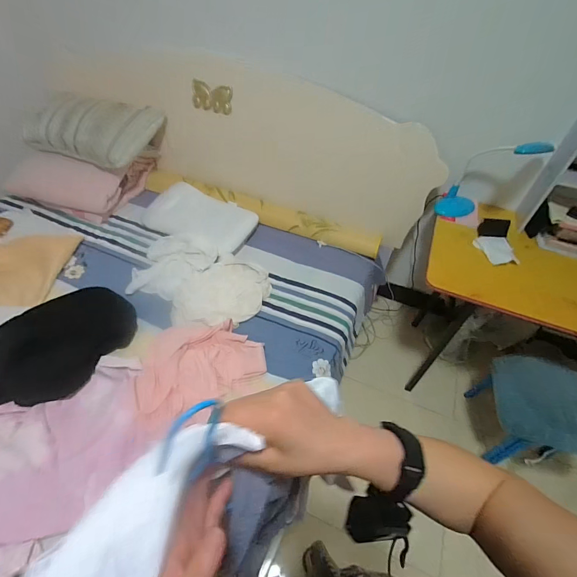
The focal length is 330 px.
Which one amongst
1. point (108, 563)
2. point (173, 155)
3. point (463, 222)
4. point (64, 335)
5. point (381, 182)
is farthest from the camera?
point (173, 155)

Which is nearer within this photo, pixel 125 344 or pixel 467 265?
pixel 125 344

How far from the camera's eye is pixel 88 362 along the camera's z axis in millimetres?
1100

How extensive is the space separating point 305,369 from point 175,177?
119.7cm

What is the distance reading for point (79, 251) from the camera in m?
1.39

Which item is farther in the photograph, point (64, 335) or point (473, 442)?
point (473, 442)

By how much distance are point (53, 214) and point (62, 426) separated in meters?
1.08

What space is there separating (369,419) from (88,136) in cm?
180.1

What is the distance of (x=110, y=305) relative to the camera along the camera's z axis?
122.0 cm

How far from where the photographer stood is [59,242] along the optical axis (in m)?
1.41

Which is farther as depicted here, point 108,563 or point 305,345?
point 305,345

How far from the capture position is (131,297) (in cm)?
124.6

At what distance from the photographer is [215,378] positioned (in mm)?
1044

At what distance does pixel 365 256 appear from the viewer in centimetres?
148.2

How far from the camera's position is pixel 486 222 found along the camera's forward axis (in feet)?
4.21

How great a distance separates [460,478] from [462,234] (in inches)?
45.63

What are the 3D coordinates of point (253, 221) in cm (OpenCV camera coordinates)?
(-16.3, -31.2, 154.9)

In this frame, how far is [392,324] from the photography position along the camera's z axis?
1.89 m

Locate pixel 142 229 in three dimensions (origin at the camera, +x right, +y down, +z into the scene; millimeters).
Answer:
(-670, -268, 1512)

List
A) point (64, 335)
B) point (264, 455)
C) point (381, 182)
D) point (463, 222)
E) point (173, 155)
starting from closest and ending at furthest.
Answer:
1. point (264, 455)
2. point (64, 335)
3. point (463, 222)
4. point (381, 182)
5. point (173, 155)

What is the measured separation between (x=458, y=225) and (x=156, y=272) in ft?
3.97

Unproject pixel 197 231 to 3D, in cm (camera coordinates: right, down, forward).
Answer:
(-43.2, -27.3, 157.1)

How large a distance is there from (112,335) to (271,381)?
0.58 m
